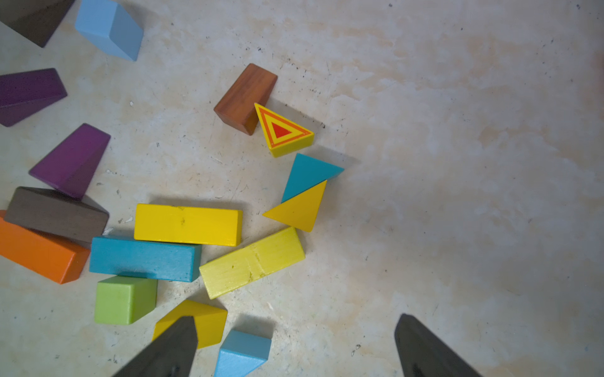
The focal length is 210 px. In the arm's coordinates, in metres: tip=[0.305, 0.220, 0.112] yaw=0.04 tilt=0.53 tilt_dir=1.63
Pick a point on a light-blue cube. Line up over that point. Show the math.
Light-blue cube: at (105, 24)
Spot straight below the gripper: (300, 267)
Offset right in the image ~ -0.161 m
Offset up in the image ~ 0.189 m
Image right, in the arm's axes = (cos(yaw), sin(yaw)) = (cos(0.04), sin(0.04)) = (0.999, 0.040)
Image up, in the arm's axes = (-sin(yaw), cos(yaw)) = (-0.040, 0.999)
Move = offset right * image right + offset up * image up = -0.161 * (0.999, 0.040) + 0.189 * (-0.040, 0.999) = (-0.168, 0.182) m
Target = tip + move = (0.305, 0.220) + (-0.168, 0.182) = (0.137, 0.402) m
Length of the move = sqrt((-0.168)**2 + 0.182**2) = 0.248 m
Already lined up (within 0.02 m)? 0.248 >= 0.02, so no
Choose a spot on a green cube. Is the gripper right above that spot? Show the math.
Green cube: at (126, 296)
Spot straight below the gripper: (300, 267)
Offset right in the image ~ -0.137 m
Offset up in the image ~ -0.017 m
Image right, in the arm's axes = (cos(yaw), sin(yaw)) = (cos(0.04), sin(0.04)) = (0.999, 0.040)
Image up, in the arm's axes = (-sin(yaw), cos(yaw)) = (-0.040, 0.999)
Move = offset right * image right + offset up * image up = -0.137 * (0.999, 0.040) + (-0.017) * (-0.040, 0.999) = (-0.136, -0.022) m
Target = tip + move = (0.305, 0.220) + (-0.136, -0.022) = (0.169, 0.198) m
Length of the move = sqrt((-0.136)**2 + (-0.022)**2) = 0.138 m
Lined up (within 0.02 m)? 0.138 >= 0.02, so no
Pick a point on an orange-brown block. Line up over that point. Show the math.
Orange-brown block: at (250, 90)
Spot straight below the gripper: (300, 267)
Offset right in the image ~ -0.046 m
Offset up in the image ~ 0.147 m
Image right, in the arm's axes = (cos(yaw), sin(yaw)) = (cos(0.04), sin(0.04)) = (0.999, 0.040)
Image up, in the arm's axes = (-sin(yaw), cos(yaw)) = (-0.040, 0.999)
Move = offset right * image right + offset up * image up = -0.046 * (0.999, 0.040) + 0.147 * (-0.040, 0.999) = (-0.052, 0.145) m
Target = tip + move = (0.305, 0.220) + (-0.052, 0.145) = (0.253, 0.365) m
Length of the move = sqrt((-0.052)**2 + 0.145**2) = 0.154 m
Already lined up (within 0.02 m)? 0.154 >= 0.02, so no
